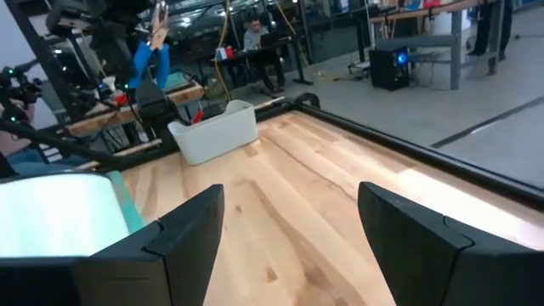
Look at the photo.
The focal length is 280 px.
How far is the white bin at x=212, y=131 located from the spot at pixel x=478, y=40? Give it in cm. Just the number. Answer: 370.4
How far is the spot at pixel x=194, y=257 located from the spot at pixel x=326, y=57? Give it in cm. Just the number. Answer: 569.9
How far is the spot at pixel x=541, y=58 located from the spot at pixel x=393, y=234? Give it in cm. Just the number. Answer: 435.5
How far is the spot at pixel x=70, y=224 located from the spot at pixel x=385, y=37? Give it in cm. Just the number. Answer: 406.8
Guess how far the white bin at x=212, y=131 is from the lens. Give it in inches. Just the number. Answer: 23.7
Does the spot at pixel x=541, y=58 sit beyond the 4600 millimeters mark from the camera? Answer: No.
